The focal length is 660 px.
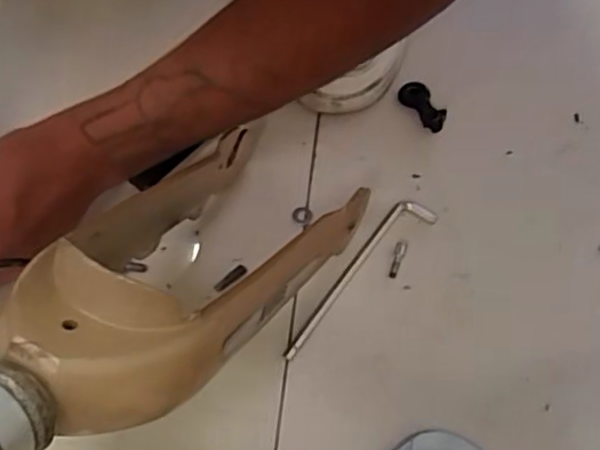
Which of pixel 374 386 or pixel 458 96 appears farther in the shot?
pixel 458 96

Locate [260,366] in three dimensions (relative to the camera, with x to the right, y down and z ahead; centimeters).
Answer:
(-2.4, 8.6, 40.8)

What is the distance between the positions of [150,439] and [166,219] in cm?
12.8

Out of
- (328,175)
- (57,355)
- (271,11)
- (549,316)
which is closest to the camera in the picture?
(57,355)

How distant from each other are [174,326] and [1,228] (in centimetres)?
14.9

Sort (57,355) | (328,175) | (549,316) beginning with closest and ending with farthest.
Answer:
(57,355) → (549,316) → (328,175)

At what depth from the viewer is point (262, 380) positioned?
405 mm

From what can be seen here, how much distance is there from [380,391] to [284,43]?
20.9 centimetres

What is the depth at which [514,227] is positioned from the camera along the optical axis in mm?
442

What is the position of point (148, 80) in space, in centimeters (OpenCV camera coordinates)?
(-8.8, -8.4, 39.0)

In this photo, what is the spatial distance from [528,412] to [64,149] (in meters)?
0.31

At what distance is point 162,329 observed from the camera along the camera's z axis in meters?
0.28

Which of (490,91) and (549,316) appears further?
(490,91)

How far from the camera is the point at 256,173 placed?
0.47 metres

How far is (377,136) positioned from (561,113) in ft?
0.45

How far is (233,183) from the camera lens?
462 mm

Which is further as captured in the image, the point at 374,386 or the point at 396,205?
the point at 396,205

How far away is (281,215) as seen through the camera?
0.45 metres

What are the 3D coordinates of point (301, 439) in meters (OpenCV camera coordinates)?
(0.001, 0.125, 0.388)

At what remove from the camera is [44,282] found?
0.961ft

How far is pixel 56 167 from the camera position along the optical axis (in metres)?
0.39

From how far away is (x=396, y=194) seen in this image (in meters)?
0.46

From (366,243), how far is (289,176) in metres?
0.07
